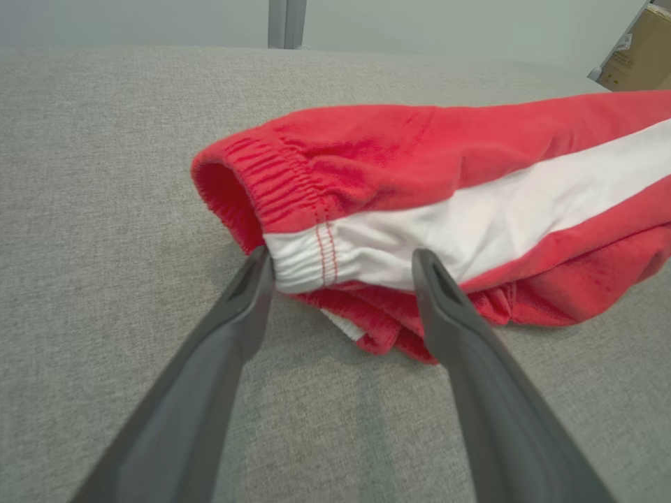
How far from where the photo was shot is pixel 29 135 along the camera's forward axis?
7.00 inches

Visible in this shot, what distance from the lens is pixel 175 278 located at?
14.8cm

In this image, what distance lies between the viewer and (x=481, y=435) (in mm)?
65

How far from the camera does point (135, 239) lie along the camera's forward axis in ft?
0.508

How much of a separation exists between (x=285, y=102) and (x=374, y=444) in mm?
224

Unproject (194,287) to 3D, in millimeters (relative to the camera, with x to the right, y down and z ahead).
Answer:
(-61, 16, 148)

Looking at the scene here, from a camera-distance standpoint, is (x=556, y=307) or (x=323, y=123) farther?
(x=556, y=307)

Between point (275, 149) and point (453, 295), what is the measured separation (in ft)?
0.234

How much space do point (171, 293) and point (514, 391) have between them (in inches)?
5.16

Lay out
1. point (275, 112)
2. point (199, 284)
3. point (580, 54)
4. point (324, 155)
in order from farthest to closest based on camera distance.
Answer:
1. point (580, 54)
2. point (275, 112)
3. point (199, 284)
4. point (324, 155)

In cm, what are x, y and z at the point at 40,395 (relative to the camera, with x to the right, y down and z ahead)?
(-10.2, 5.0, 11.4)

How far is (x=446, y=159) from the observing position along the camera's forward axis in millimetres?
137

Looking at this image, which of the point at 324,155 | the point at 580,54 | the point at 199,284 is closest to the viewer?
the point at 324,155

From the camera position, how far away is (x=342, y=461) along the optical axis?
0.411ft

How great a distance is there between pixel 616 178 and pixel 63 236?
0.269m

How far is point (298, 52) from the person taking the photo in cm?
31.2

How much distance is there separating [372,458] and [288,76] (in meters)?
0.271

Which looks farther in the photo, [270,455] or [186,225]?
[186,225]

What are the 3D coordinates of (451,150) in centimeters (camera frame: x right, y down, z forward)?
(4.8, -4.2, 14.1)

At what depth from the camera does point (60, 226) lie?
150 mm

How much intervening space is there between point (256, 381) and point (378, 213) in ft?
0.262

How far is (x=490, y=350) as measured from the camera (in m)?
0.073

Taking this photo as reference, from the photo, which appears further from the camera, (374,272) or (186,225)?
(186,225)
